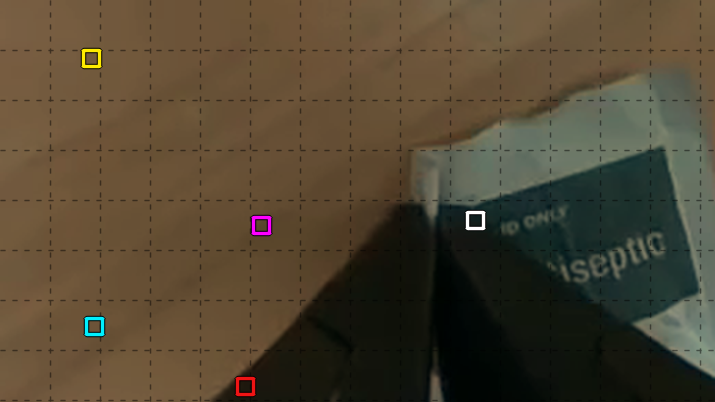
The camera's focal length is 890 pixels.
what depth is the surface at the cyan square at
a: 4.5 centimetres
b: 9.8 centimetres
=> b
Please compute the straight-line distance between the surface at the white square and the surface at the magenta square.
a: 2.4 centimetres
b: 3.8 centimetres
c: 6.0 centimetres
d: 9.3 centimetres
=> a
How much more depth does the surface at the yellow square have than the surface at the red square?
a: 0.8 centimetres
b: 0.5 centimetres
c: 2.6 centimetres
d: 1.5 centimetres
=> c
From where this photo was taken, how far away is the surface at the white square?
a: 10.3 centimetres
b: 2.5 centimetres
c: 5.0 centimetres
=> a
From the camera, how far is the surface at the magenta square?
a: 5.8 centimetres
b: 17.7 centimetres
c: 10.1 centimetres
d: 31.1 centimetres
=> c
